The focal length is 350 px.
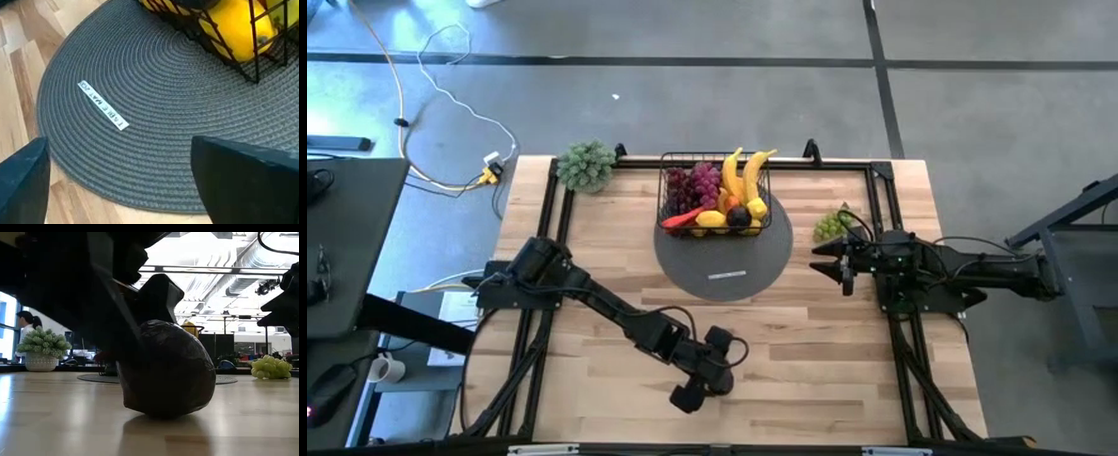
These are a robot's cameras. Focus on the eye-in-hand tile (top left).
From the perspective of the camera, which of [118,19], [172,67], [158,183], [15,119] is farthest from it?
[118,19]

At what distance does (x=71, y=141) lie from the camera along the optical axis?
31.8cm

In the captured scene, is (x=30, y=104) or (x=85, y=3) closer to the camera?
(x=30, y=104)

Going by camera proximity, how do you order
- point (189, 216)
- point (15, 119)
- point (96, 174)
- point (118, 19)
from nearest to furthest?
point (189, 216)
point (96, 174)
point (15, 119)
point (118, 19)

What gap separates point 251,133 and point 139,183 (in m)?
0.088

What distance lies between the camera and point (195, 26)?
12.14 inches

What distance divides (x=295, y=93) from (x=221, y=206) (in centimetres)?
20.5

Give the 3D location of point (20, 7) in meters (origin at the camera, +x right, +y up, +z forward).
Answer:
(-0.238, 0.193, 0.604)

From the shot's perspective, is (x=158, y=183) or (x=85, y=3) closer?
(x=158, y=183)

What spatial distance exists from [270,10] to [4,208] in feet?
0.728

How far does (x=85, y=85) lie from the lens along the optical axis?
370 mm

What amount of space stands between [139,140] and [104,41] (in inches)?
6.76

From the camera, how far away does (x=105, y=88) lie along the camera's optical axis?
1.162 ft

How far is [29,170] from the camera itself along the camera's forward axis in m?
0.076

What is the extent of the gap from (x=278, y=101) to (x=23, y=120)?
0.248 metres

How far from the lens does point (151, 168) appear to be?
0.269 meters

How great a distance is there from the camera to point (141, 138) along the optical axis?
293 millimetres

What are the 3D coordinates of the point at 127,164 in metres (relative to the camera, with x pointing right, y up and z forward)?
(-0.018, -0.042, 0.279)

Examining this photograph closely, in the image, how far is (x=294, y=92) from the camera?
0.276 meters

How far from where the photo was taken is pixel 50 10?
0.549 metres

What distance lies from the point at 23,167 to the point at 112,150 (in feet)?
0.711

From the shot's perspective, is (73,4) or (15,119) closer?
(15,119)

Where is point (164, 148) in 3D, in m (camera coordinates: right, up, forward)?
(0.011, -0.028, 0.278)
